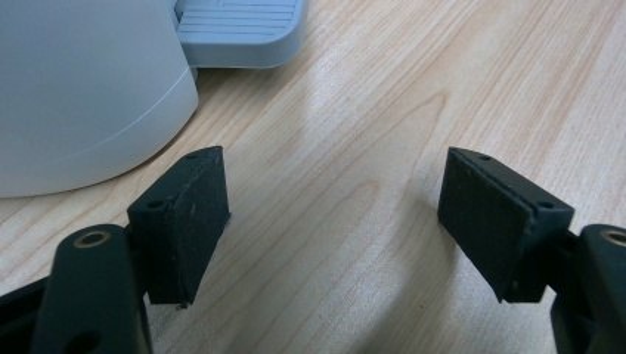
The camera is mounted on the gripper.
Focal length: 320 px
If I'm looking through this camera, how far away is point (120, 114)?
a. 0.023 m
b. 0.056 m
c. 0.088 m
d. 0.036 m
c
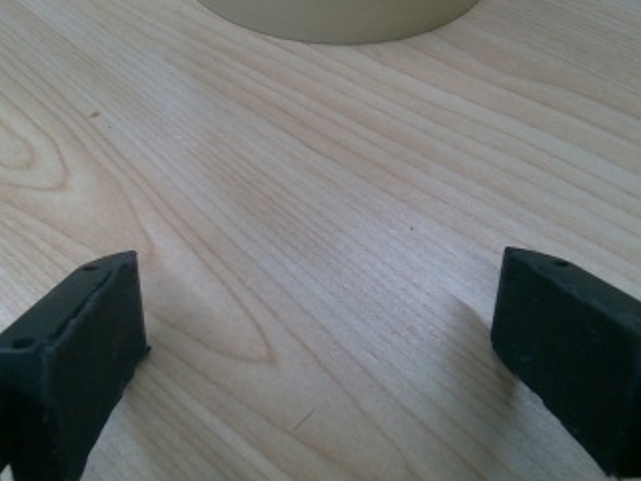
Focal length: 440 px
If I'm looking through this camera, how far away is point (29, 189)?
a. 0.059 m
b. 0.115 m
b
